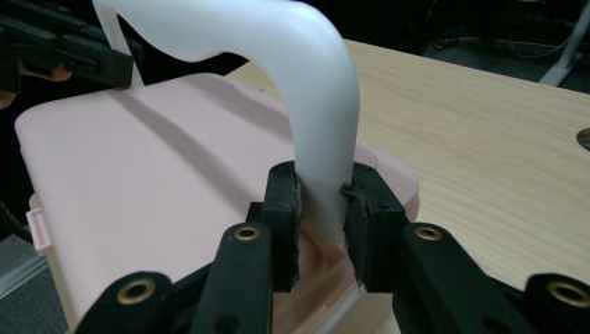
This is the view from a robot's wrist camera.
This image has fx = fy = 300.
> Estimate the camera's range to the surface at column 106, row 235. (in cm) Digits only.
10.4
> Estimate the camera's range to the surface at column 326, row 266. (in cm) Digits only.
9.6
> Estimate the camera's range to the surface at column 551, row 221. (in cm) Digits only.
27.8
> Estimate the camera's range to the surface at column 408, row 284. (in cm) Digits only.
6.8
